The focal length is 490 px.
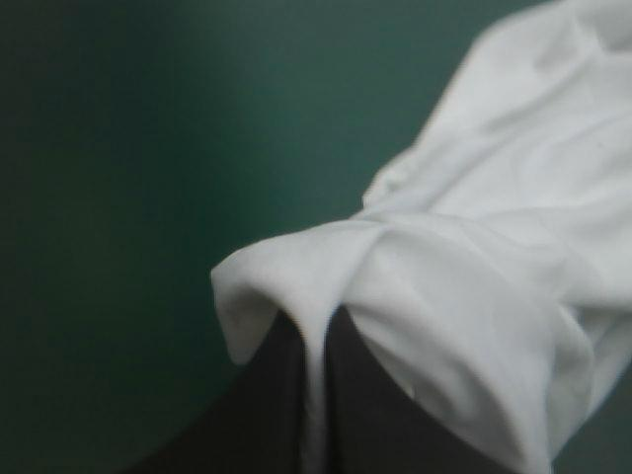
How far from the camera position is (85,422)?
12.50 inches

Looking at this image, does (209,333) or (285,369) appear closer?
(285,369)

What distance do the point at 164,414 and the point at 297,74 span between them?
0.262 m

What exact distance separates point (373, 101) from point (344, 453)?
0.333 metres

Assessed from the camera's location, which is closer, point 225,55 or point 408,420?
point 408,420

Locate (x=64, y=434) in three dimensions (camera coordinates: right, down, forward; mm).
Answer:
(-158, 143, 316)

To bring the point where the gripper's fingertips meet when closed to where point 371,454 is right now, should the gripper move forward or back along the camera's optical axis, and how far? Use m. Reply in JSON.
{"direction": "back", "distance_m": 0.058}

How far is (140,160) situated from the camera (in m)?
0.373

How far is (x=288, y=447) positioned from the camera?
0.064m

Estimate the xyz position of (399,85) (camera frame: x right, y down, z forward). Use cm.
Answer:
(6.7, -9.8, 37.5)

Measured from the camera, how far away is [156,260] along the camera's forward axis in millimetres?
347

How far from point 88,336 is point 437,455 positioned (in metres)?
0.325

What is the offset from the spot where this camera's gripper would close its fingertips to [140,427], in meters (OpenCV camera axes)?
(-0.110, 0.105, 0.193)

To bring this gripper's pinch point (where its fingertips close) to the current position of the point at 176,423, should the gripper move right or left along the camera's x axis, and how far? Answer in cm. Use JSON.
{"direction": "left", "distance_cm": 8.8}

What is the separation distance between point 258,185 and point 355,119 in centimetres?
8.9

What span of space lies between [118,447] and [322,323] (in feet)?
0.893

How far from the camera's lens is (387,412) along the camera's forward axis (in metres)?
0.073

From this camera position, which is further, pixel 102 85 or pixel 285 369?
pixel 102 85

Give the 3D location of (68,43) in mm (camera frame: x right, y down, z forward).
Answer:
(-203, -141, 412)

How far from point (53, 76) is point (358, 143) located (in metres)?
0.257

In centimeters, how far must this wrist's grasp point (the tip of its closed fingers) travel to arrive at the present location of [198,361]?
22.6

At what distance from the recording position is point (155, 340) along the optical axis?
33.0 cm

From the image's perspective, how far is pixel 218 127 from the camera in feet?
1.237

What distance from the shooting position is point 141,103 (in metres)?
0.389

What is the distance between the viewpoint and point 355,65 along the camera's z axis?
38.5cm
